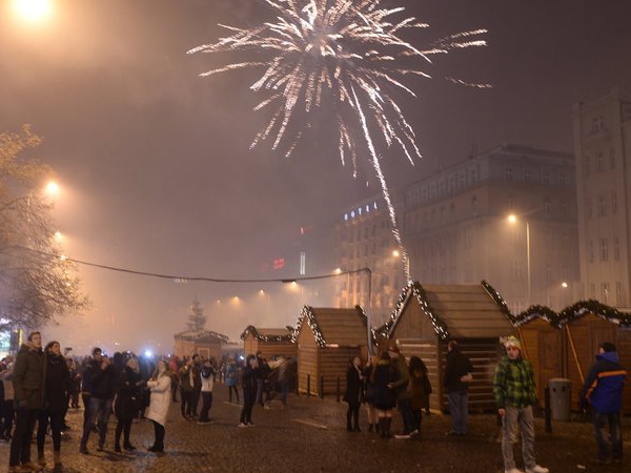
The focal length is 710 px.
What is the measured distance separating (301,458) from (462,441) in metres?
3.84

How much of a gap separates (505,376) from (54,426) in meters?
7.07

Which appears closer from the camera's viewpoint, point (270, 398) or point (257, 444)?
point (257, 444)

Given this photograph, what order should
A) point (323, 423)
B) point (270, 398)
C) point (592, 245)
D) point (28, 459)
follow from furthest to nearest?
point (592, 245)
point (270, 398)
point (323, 423)
point (28, 459)

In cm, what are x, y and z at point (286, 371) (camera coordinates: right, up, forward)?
(-102, -470, 2485)

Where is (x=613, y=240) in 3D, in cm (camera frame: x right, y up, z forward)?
(2631, -29, 6286)

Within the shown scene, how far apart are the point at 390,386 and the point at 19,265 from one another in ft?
83.0

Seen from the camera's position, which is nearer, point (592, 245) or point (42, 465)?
point (42, 465)

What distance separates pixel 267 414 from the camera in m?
22.0

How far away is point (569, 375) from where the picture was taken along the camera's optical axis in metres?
20.7

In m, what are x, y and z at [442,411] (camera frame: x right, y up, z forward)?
(3.68, -5.08, 20.80)

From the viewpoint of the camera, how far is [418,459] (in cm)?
1256

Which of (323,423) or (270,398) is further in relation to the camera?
(270,398)

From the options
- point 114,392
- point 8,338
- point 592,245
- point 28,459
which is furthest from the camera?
point 592,245

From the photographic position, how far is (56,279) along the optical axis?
1401 inches

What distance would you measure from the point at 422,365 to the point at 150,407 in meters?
6.12

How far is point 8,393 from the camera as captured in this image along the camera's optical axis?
15.3 metres

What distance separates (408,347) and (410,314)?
3.36 ft

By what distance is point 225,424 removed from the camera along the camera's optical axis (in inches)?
758

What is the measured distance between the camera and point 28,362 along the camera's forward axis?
433 inches

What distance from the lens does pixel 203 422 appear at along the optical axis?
19492 mm

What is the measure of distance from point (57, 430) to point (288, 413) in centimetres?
1212

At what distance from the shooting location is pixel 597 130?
64.7m
